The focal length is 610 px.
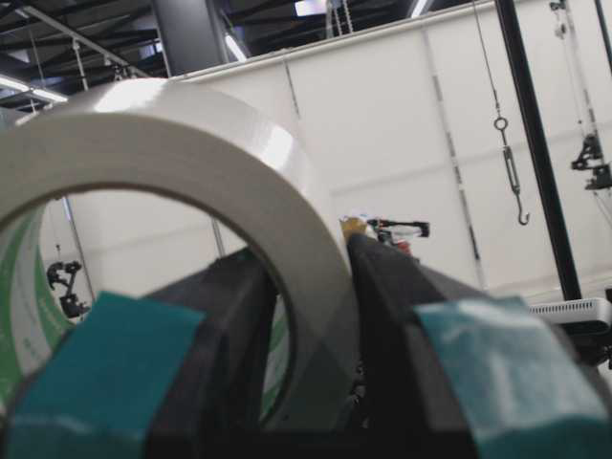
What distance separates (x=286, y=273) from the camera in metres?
0.12

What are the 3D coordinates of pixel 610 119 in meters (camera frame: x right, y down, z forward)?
(0.490, -0.165, 0.941)

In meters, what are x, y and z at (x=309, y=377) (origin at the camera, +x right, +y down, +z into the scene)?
(0.003, 0.033, 0.130)

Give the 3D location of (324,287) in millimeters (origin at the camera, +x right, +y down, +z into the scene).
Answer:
(6, 12, 122)

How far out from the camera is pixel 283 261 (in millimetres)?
120

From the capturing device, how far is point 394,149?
98.8 centimetres

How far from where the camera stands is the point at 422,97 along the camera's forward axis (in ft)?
3.20

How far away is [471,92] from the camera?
3.185ft

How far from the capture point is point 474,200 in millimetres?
989

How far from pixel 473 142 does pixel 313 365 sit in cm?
91.1

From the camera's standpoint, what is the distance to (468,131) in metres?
0.98

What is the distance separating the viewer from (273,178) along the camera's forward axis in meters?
0.11

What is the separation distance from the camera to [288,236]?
11.8 centimetres
